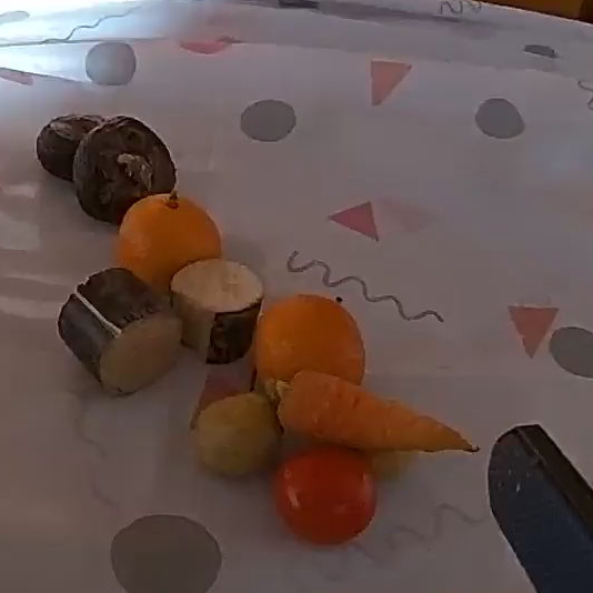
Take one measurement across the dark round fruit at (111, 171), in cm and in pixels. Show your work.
Real size ≈ 4.4 cm
Endpoints: (76, 192), (161, 142)
Size in the image = √((161 − 76)² + (192 − 142)²) = 99 px
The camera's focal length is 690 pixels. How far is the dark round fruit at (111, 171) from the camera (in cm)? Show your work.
Distance = focal length × real size / size in the image = 690 × 4.4 / 99 = 30.7 cm
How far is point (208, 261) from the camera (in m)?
0.254
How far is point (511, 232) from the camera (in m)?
0.311
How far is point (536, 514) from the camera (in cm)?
8.5
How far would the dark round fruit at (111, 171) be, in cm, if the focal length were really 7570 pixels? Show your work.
Distance = focal length × real size / size in the image = 7570 × 4.4 / 99 = 336.4 cm
